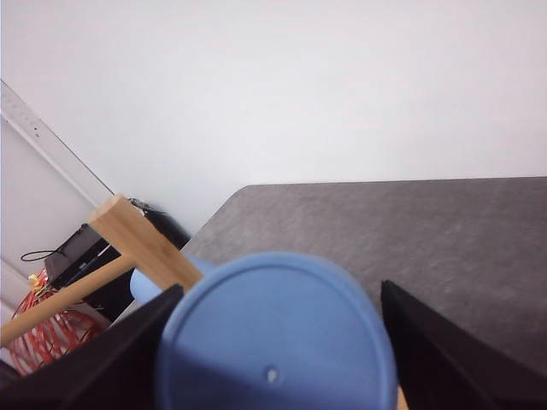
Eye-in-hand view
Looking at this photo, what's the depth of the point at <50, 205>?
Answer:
I'd estimate 1916 mm.
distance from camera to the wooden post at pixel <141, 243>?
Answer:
Around 223 mm.
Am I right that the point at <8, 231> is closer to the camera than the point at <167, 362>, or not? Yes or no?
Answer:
No.
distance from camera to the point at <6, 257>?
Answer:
About 1852 mm.
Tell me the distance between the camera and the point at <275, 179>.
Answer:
It's roughly 932 mm from the lens.
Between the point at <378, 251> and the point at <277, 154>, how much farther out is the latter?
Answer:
Estimated 280 mm.
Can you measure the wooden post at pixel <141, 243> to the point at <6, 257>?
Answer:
The distance is about 2055 mm.
